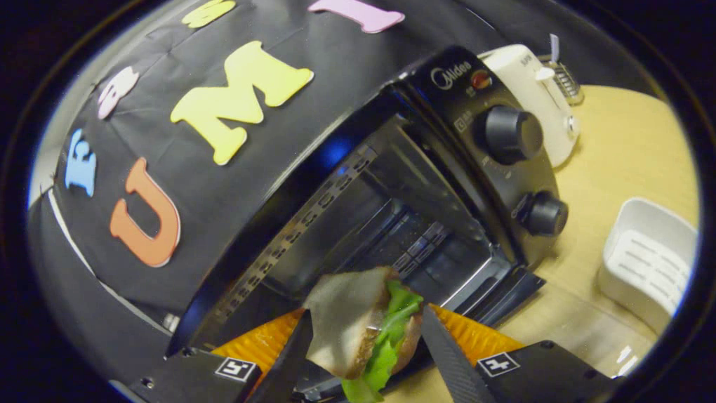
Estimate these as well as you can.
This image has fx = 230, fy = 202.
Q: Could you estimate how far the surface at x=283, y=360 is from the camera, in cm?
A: About 7.1 cm from the camera.
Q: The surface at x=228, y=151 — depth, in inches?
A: It's roughly 19.0 in from the lens.
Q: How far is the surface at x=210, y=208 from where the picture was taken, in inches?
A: I'd say 19.2 in.
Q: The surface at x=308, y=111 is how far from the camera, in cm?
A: 49.0 cm from the camera.
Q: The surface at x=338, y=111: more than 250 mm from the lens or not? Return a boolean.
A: true
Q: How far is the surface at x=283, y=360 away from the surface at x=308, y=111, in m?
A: It comes to 0.537 m.
